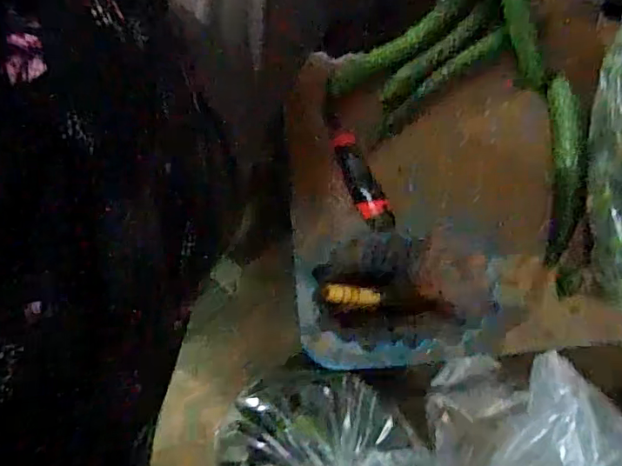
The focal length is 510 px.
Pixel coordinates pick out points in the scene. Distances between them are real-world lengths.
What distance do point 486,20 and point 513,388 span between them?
530 mm

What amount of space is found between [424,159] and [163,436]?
0.544m

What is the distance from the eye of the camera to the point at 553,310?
25.80 inches

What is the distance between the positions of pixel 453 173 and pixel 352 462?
1.272 feet

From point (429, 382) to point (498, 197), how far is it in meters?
0.293

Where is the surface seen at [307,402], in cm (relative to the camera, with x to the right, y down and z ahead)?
(-0.4, 21.5, 64.5)

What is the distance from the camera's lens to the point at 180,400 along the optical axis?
2.532ft

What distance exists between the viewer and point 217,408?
0.774m

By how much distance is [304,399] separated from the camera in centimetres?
64.8

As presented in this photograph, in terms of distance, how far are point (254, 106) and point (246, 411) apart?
389 millimetres

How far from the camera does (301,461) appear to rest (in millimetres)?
603

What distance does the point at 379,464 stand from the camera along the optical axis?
59.7cm

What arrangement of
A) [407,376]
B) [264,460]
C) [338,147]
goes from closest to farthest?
[264,460] < [338,147] < [407,376]

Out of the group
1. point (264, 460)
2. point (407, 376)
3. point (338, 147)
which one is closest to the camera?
point (264, 460)

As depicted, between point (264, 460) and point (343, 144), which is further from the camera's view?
point (343, 144)

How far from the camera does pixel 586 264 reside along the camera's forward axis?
64.6cm

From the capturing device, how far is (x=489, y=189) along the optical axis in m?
0.682

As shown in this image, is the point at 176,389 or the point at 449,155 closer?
the point at 449,155

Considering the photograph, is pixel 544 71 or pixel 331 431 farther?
pixel 544 71

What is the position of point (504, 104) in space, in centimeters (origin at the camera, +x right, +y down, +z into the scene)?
(26.6, -17.6, 69.8)

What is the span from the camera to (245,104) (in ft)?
2.146

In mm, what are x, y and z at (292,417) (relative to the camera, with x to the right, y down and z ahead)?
(-23, 230, 635)

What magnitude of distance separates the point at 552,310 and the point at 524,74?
0.324 m
